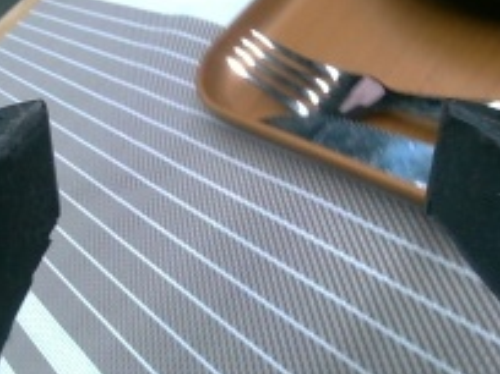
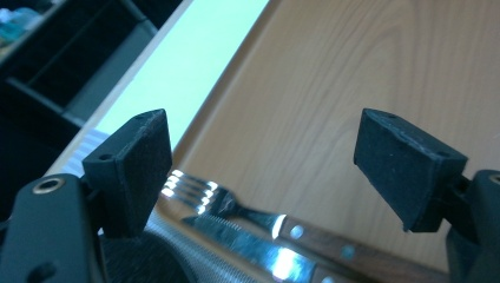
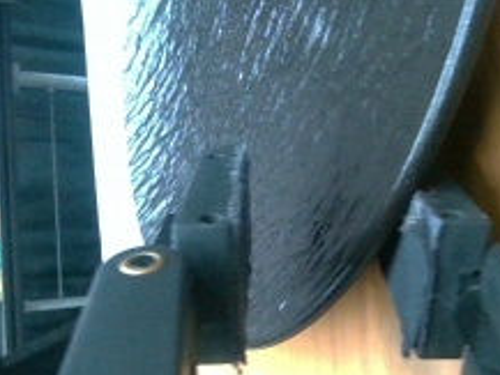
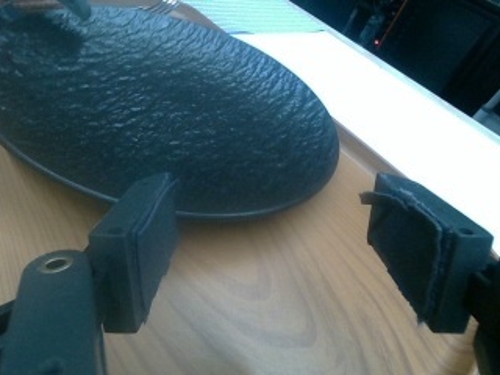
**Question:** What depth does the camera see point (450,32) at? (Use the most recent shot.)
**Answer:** Approx. 148.5 cm

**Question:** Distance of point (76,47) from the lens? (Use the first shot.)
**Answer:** Approx. 31.6 cm

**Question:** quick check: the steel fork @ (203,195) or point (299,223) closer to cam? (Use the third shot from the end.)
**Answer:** Point (299,223)

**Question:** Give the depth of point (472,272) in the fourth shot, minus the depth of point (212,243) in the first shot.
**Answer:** -11.4 cm

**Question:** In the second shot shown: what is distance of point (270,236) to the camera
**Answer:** Approx. 15.5 cm

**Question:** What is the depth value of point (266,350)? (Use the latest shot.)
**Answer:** Approx. 13.4 cm

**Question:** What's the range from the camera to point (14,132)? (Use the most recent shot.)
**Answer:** Approx. 15.1 cm

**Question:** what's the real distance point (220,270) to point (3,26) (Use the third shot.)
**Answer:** Approx. 143.4 cm

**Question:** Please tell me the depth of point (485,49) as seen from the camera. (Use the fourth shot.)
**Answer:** Approx. 139.0 cm

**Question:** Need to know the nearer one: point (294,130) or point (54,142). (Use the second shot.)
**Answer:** Point (294,130)

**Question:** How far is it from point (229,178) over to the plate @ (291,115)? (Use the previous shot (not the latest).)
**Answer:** Approx. 3.5 cm

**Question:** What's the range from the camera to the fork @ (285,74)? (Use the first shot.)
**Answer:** Approx. 21.4 cm

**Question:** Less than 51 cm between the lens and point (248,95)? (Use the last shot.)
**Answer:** Yes

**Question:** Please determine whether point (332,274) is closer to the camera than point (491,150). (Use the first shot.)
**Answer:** No

